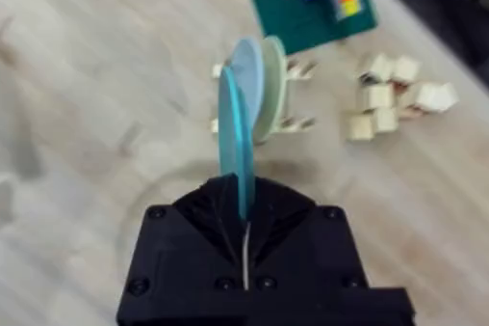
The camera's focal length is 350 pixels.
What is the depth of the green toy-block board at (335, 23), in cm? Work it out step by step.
Actual span ≈ 16.5 cm
Opposite edges: (261, 23), (376, 23)
Span in the image = 376 - 261 = 115 px
Depth = focal length * actual span / span in the image = 350 * 16.5 / 115 = 50.2 cm
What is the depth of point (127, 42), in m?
0.436
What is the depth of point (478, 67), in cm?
159.1
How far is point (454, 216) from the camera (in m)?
0.516
